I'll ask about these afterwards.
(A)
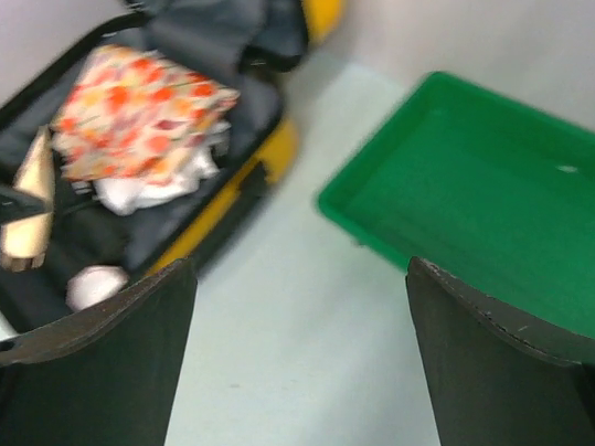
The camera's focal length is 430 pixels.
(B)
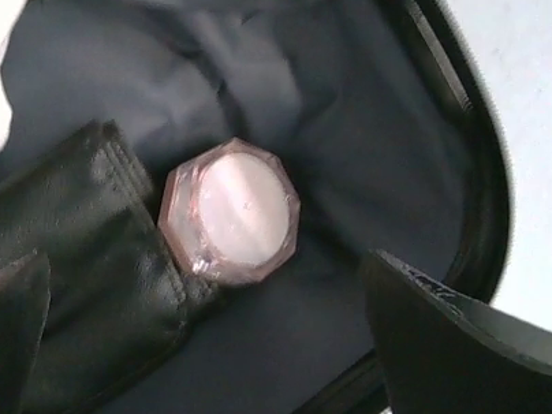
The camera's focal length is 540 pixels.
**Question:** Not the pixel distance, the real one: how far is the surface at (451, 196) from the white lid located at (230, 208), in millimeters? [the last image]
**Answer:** 95

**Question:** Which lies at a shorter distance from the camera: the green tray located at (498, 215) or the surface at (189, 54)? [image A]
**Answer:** green tray located at (498, 215)

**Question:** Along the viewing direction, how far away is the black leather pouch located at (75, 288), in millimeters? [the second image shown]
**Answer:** 245

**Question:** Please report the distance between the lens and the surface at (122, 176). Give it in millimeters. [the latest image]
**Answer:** 243

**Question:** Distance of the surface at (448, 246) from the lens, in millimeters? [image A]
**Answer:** 496

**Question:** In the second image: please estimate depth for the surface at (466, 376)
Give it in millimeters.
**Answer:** 90

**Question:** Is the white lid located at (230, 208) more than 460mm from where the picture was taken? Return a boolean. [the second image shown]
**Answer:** false

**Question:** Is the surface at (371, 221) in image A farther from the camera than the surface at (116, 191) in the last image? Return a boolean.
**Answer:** true

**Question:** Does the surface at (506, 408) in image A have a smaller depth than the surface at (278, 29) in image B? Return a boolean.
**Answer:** true

